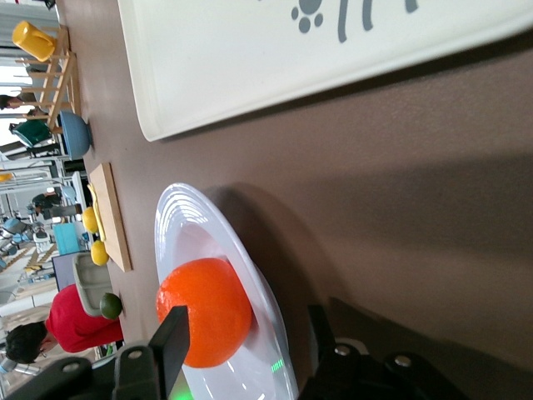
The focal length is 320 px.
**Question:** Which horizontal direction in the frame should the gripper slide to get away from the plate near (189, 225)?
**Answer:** right

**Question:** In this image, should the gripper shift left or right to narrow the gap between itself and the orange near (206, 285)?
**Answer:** left

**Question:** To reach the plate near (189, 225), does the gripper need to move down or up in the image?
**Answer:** up

